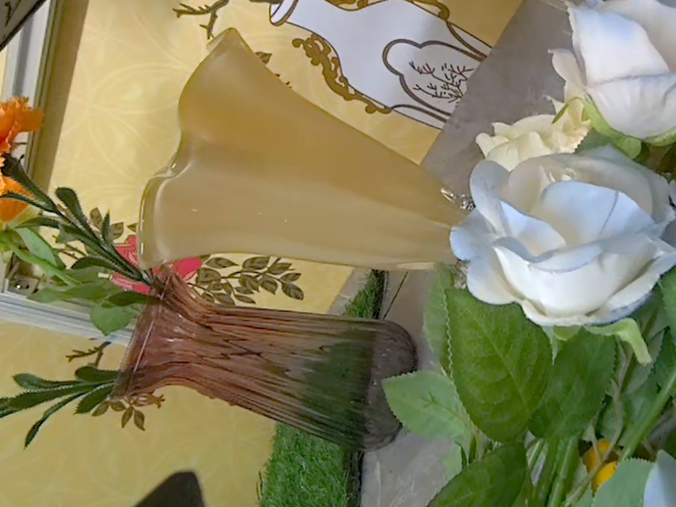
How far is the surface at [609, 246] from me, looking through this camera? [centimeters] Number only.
19.0
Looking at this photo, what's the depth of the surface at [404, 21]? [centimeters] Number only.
63.7
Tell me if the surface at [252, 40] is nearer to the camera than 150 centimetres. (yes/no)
Yes
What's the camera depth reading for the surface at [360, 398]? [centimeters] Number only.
55.7
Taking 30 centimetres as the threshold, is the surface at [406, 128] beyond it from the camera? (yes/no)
Yes
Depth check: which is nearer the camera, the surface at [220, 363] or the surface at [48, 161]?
surface at [220, 363]
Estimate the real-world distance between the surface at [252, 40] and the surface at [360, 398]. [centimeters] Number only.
35.8
